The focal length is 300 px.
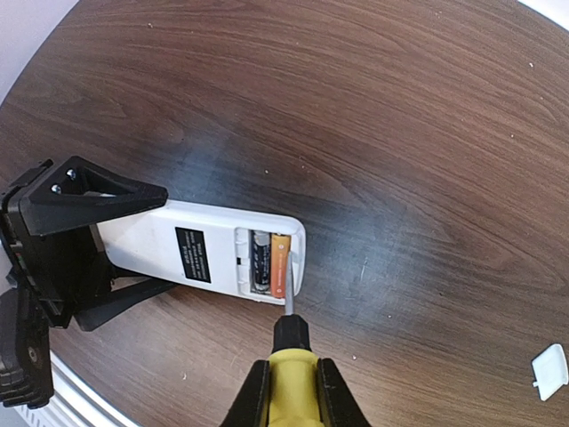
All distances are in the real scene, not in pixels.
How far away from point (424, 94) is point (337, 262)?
0.614ft

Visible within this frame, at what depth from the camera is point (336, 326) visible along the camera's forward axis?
0.724ft

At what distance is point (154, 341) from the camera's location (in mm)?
229

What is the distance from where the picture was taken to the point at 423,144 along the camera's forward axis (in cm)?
25.2

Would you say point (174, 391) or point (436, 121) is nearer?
point (174, 391)

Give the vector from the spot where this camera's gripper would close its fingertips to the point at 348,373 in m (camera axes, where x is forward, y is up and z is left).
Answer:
(0.118, -0.072, -0.045)

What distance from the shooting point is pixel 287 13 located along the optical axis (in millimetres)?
309

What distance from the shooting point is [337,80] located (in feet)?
0.905

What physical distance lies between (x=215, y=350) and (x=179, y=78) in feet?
0.904

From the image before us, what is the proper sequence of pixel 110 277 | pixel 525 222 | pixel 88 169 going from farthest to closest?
pixel 525 222 > pixel 110 277 > pixel 88 169

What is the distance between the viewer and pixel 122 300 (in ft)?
0.543

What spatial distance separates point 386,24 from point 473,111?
14.3 cm

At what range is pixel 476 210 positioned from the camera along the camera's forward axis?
23.3cm

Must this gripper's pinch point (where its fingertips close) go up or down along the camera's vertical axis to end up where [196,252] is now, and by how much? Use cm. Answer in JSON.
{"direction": "up", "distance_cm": 3.3}

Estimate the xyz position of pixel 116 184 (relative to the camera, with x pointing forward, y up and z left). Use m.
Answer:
(0.156, 0.016, 0.100)

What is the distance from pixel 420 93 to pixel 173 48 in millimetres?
286

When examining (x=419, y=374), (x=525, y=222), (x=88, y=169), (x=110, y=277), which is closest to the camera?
(x=88, y=169)

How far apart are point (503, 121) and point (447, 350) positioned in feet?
0.767

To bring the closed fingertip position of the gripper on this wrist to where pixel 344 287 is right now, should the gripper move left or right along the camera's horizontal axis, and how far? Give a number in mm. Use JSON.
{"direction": "right", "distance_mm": 42}

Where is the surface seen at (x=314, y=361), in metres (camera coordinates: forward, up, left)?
(0.088, -0.048, -0.008)

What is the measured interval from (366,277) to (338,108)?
0.500ft

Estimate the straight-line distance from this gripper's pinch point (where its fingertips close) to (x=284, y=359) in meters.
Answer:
0.010

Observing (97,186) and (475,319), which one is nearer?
(97,186)

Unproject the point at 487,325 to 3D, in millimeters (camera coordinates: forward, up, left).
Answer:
(207, -97, -170)

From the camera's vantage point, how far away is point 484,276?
218mm

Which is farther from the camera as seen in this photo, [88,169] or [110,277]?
[110,277]

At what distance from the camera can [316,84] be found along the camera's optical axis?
0.276m
